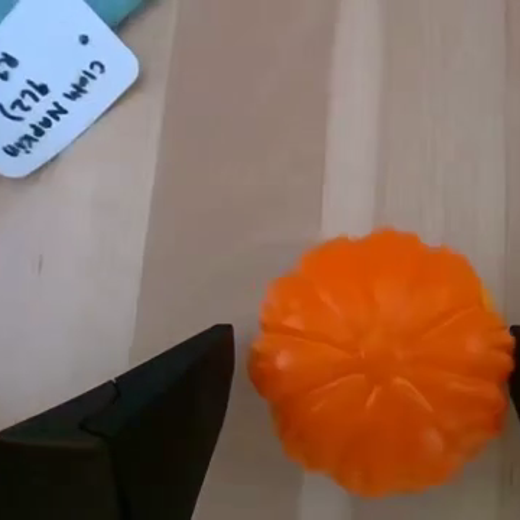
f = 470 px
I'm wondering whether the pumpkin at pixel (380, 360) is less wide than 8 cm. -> yep
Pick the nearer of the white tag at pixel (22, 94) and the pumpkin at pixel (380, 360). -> the pumpkin
